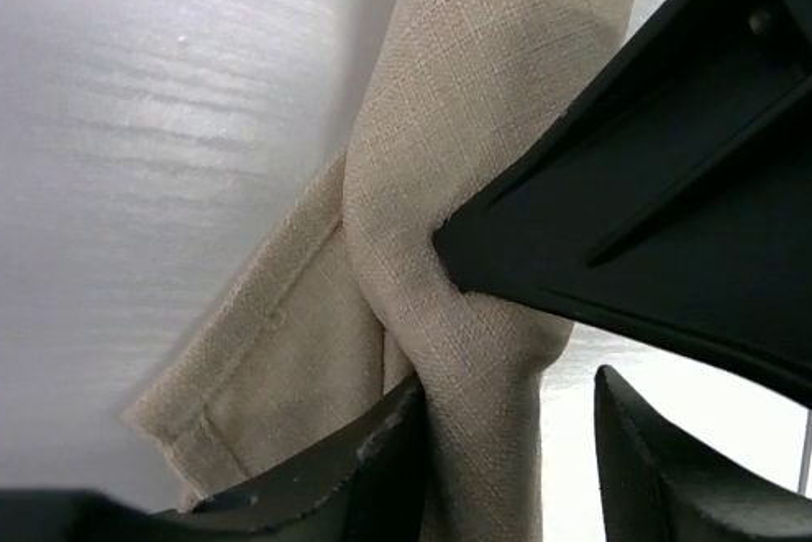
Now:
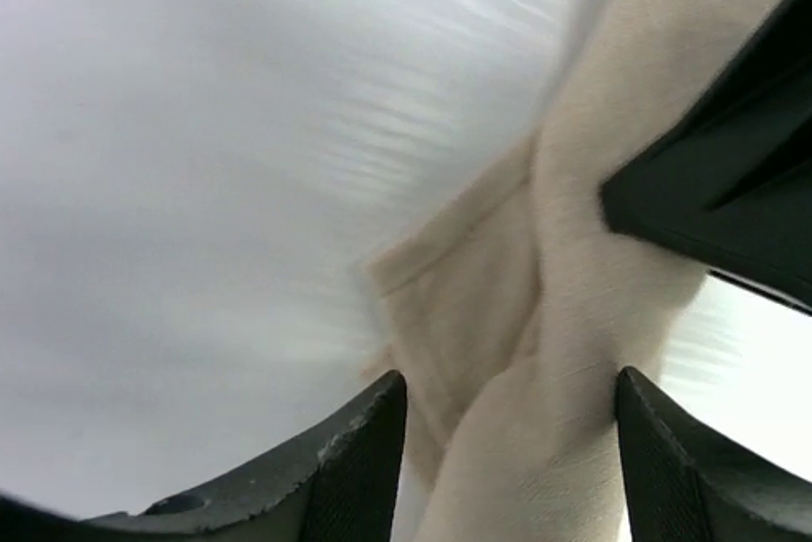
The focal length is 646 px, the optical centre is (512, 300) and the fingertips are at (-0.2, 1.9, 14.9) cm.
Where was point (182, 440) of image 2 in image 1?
out of view
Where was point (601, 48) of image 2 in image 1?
[403, 64]
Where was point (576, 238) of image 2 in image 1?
[420, 303]
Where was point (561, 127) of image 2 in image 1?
[370, 166]
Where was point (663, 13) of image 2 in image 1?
[481, 18]
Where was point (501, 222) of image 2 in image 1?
[310, 297]
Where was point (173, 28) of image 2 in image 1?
out of view
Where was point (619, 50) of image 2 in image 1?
[429, 66]
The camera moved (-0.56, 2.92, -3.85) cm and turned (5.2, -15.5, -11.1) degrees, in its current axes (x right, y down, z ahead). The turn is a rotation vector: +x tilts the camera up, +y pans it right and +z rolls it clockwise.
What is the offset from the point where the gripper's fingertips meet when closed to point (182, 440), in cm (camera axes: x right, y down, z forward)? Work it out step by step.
Same point in image 1: out of view, so can't triangulate
Estimated depth ≈ 15.5 cm
Right of the camera = (x − centre x) × depth ÷ focal length = (182 − 512) × 15.5 ÷ 646 = -7.9 cm
Down from the camera = (y − centre y) × depth ÷ focal length = (440 − 300) × 15.5 ÷ 646 = 3.4 cm
From the fingertips = (right, down, depth) − fingertips = (-7.9, 3.4, 15.5) − (-0.2, 1.9, 14.9) = (-7.7, 1.5, 0.6) cm
Is that point where the fingertips would close? no
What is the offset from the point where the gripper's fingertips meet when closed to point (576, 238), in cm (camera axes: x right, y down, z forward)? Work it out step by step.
Same point in image 1: (420, 303)
Lens distortion: small
Corrected for the turn = (420, 303) rotated by (-5.2, 15.5, 11.1) degrees = (590, 361)
Disparity in y = 361 − 238 = 123 px
Pixels from centre = 361 − 300 = 61 px
Depth = (focal length × move down − pixels from centre × move ahead) ÷ disparity = (646 × 2.92 − 61 × (-3.85)) ÷ 123 = (1886.32 − (-234.85)) ÷ 123 = 2121.17 ÷ 123 = 17.2 cm
Right of the camera = (x − centre x) × depth ÷ focal length = (576 − 512) × 17.2 ÷ 646 = 1.7 cm
Down from the camera = (y − centre y) × depth ÷ focal length = (238 − 300) × 17.2 ÷ 646 = -1.7 cm
From the fingertips = (right, down, depth) − fingertips = (1.7, -1.7, 17.2) − (-0.2, 1.9, 14.9) = (1.9, -3.6, 2.3) cm
Is that point where the fingertips would close? no
